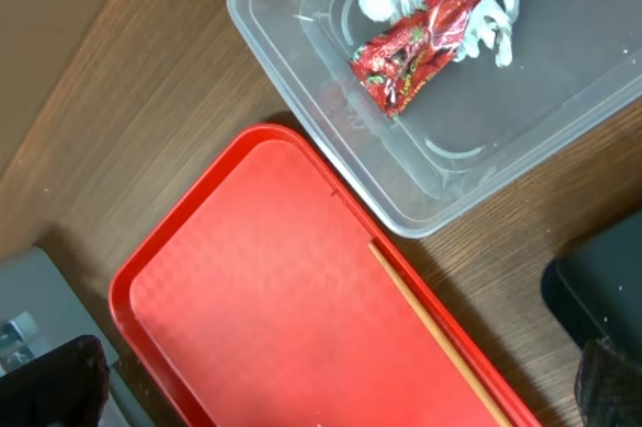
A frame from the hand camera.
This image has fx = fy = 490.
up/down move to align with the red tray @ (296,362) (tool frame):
Down 25.7 cm.
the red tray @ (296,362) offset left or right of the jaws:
Left 4.1 cm.
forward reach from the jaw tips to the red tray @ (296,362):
25.7 cm.
